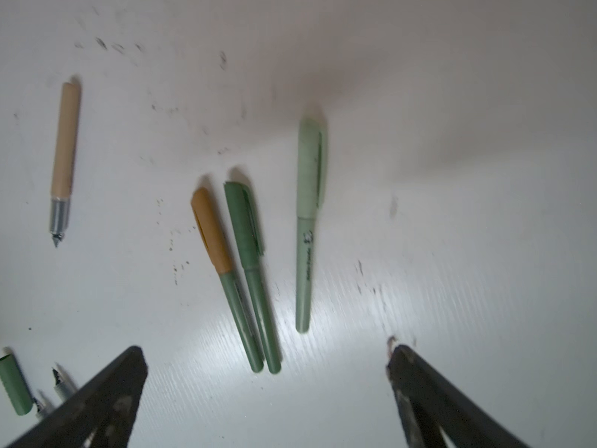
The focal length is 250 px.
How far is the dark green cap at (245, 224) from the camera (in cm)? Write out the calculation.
Physical span ≈ 5.6 cm
Endpoints: (236, 182), (255, 266)
Apparent span = √((255 - 236)² + (266 - 182)²) = 86 px
Distance from the camera = focal length × physical span / apparent span = 250 × 5.6 / 86 = 16.3 cm
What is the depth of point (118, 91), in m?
0.18
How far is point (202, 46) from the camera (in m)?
0.17
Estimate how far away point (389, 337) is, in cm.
17.8
